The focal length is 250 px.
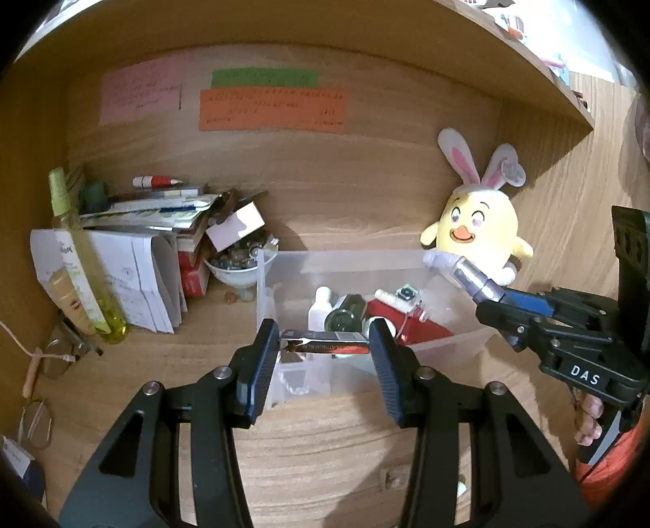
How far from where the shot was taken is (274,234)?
1.308ft

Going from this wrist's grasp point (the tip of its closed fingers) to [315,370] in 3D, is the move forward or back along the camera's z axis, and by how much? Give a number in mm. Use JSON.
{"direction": "forward", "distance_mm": 49}

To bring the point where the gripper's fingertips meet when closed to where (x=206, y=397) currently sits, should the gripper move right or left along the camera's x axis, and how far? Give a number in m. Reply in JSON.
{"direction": "left", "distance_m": 0.036}

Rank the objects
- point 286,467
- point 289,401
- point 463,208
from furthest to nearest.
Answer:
point 463,208 > point 289,401 > point 286,467

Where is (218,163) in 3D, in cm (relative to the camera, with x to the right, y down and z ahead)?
(-15.2, -14.2, 31.5)

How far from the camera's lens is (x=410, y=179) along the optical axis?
39.7 centimetres

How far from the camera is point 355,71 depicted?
27.9 centimetres

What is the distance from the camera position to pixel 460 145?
34.1 centimetres

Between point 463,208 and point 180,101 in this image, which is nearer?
point 180,101

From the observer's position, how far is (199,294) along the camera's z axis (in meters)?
0.30

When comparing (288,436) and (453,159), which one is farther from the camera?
(453,159)

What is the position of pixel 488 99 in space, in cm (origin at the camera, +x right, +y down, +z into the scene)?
(31.5, -31.2, 32.1)

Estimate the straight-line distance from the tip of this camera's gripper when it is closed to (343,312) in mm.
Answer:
125

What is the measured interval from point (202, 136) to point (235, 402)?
342 millimetres

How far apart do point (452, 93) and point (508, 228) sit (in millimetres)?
247

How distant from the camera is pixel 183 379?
21.3 cm

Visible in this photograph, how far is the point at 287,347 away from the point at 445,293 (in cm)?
28.6

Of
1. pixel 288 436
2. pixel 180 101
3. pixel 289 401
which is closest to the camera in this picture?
pixel 288 436

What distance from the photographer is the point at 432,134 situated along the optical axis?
1.168ft

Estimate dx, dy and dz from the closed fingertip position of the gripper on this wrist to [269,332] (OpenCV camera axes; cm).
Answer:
(-2.4, -0.3, -2.5)

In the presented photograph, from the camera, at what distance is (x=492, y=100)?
0.32m

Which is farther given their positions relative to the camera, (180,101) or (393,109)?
(393,109)

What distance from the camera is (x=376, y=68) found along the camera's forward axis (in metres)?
0.28

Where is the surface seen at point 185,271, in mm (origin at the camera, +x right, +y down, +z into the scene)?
(-174, 12, 279)

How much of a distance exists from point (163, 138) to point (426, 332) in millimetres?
439

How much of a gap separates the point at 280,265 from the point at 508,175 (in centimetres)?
40.4

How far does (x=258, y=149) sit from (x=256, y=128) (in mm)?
32
